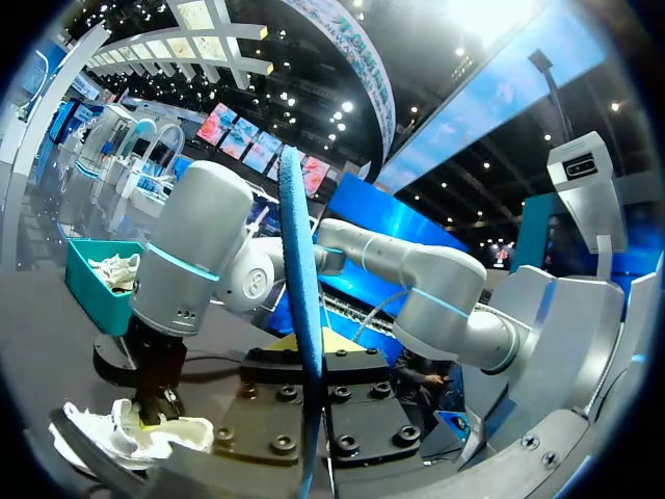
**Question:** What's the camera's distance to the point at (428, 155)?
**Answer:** 4087 millimetres

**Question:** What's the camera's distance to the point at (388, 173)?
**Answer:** 5315 millimetres

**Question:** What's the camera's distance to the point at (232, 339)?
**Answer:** 746 millimetres

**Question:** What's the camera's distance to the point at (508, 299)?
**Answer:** 376 millimetres

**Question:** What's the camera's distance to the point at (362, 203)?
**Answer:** 2243 millimetres

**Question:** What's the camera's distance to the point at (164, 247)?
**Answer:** 171 millimetres

